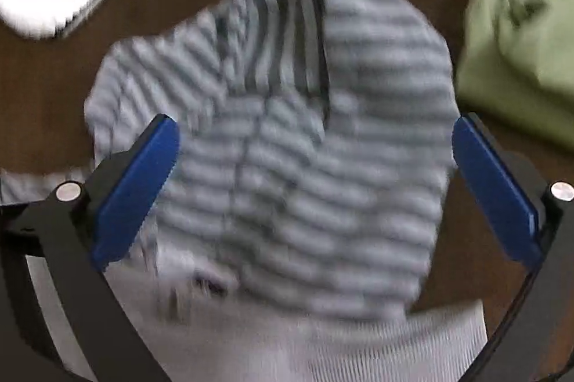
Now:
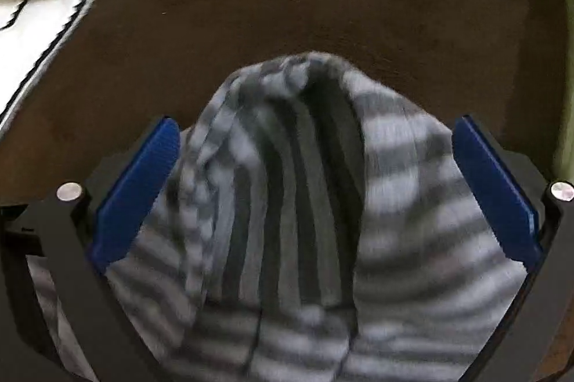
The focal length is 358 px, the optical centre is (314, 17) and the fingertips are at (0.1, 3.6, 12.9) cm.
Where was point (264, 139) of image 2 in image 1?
out of view
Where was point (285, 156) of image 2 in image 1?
out of view
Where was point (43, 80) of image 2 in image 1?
out of view
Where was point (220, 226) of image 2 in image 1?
[248, 40]
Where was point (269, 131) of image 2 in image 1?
out of view
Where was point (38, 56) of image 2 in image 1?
out of view
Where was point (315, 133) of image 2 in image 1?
out of view
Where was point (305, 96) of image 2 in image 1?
out of view
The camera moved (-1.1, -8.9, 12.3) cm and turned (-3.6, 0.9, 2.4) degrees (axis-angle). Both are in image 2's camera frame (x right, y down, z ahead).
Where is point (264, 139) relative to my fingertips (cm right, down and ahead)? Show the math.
Match in image 1: out of view, so can't triangulate
Depth ≈ 14.4 cm
Right of the camera ≈ -2.1 cm
Down from the camera ≈ 5.2 cm
Offset = (right, down, depth) − fingertips = (-2.1, 5.2, 14.4) − (0.1, 3.6, 12.9) = (-2.2, 1.6, 1.5) cm
Between the fingers? no
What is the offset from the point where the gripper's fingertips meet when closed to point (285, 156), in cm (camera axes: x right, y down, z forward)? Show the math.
Match in image 1: out of view, so can't triangulate
Depth ≈ 14.3 cm
Right of the camera ≈ -1.2 cm
Down from the camera ≈ 5.9 cm
Offset = (right, down, depth) − fingertips = (-1.2, 5.9, 14.3) − (0.1, 3.6, 12.9) = (-1.3, 2.3, 1.4) cm
Between the fingers? no
